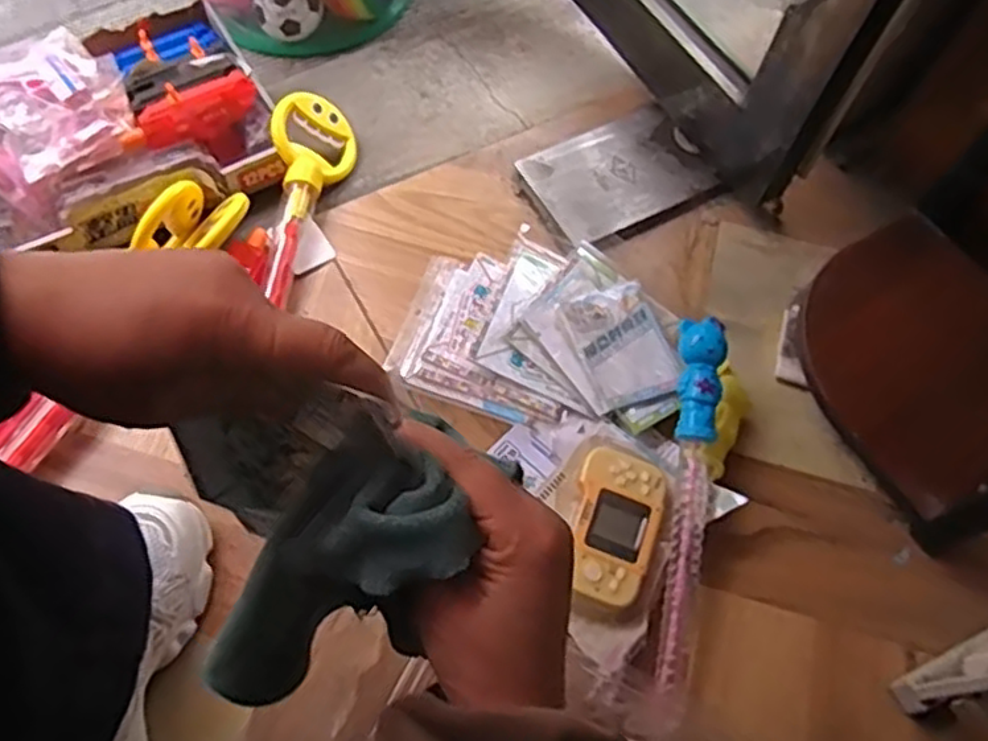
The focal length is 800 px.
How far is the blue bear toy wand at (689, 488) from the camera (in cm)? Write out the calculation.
Endpoints: (704, 319), (677, 697)
Real size ~ 32.9 cm
Apparent size = sqrt((704 - 677)**2 + (697 - 319)**2) = 379 px
Distance from the camera = focal length * real size / apparent size = 800 * 32.9 / 379 = 69.4 cm
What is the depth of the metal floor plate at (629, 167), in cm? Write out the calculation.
Endpoints: (547, 222), (699, 155)
Real size ~ 18.9 cm
Apparent size = sqrt((699 - 547)**2 + (222 - 155)**2) = 166 px
Distance from the camera = focal length * real size / apparent size = 800 * 18.9 / 166 = 91.1 cm
